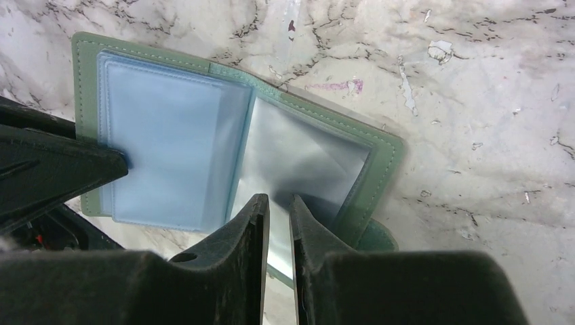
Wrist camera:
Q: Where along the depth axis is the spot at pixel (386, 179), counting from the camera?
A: I'd say 128 mm.
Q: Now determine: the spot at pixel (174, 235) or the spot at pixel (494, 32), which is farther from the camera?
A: The spot at pixel (174, 235) is further away.
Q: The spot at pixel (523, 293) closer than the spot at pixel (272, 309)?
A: yes
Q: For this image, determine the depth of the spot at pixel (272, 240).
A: Estimated at 168 mm.
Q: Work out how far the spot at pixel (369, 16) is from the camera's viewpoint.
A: That's 113 mm.
